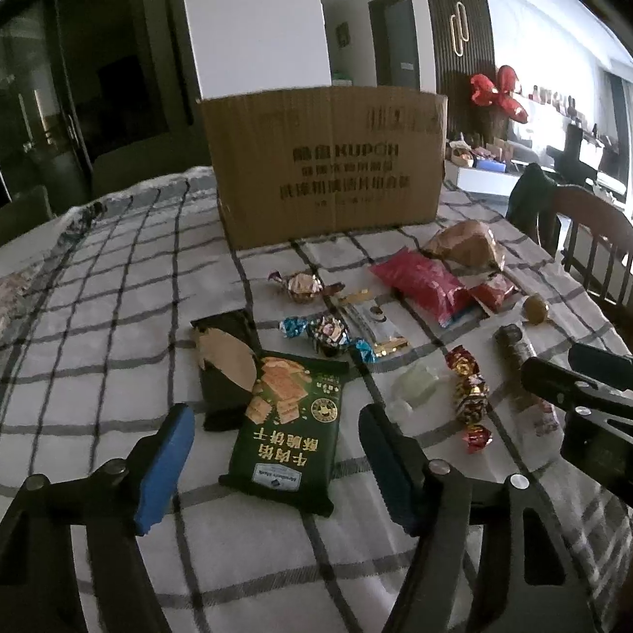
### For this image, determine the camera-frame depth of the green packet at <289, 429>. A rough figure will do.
0.14 metres

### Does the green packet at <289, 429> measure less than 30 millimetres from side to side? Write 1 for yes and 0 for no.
0

